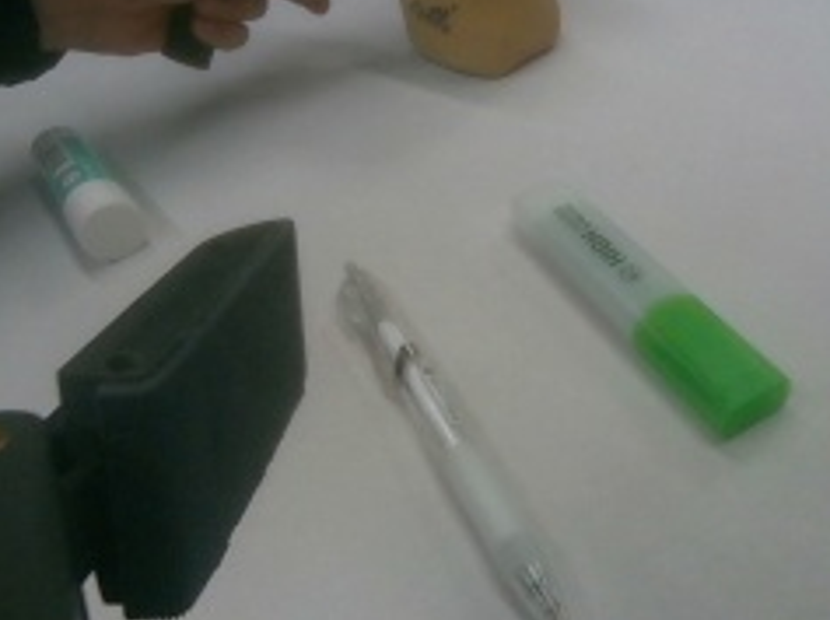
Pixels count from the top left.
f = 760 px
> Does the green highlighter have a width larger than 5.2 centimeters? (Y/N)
N
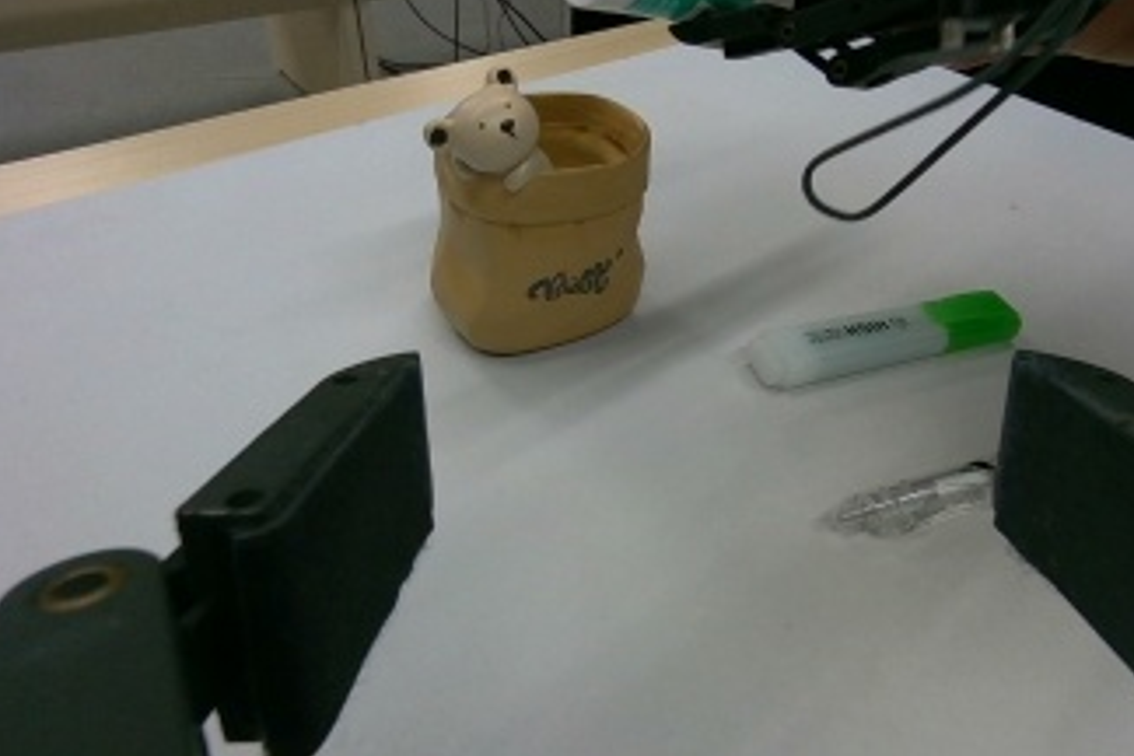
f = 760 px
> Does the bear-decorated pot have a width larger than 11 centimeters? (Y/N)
N
